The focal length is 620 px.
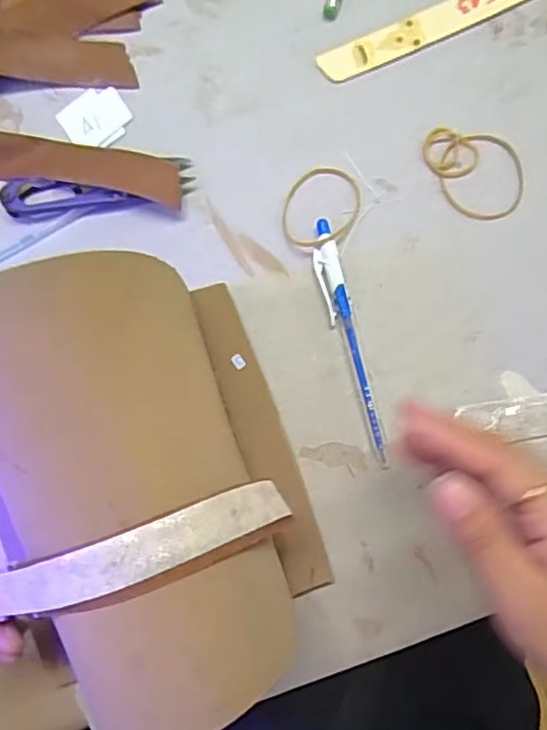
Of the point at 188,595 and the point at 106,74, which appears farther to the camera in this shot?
the point at 106,74

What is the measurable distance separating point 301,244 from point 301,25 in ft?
0.383

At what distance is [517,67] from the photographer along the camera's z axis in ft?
1.213

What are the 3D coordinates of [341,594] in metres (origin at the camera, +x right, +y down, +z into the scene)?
(0.039, 0.131, 0.341)

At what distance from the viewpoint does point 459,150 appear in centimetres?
36.3

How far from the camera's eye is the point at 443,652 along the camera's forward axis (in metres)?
0.375

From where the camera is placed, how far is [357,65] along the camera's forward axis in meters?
0.364

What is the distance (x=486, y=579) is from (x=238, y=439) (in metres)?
0.147

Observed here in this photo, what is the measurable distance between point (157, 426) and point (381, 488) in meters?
0.154

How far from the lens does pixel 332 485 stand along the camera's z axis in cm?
34.8

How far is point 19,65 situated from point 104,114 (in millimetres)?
48

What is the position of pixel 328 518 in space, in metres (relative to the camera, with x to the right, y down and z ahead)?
(0.031, 0.088, 0.346)

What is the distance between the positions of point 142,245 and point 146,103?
0.077 metres

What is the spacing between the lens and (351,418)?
0.350 m

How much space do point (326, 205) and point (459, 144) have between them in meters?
0.080

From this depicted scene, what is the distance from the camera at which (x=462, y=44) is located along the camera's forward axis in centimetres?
36.8

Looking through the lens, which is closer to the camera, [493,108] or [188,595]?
[188,595]

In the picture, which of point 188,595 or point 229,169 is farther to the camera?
point 229,169

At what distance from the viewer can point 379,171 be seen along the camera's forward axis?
36.1cm

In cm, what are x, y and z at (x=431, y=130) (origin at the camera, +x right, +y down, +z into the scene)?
(8.6, -12.5, 36.0)

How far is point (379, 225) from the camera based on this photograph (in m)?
0.358
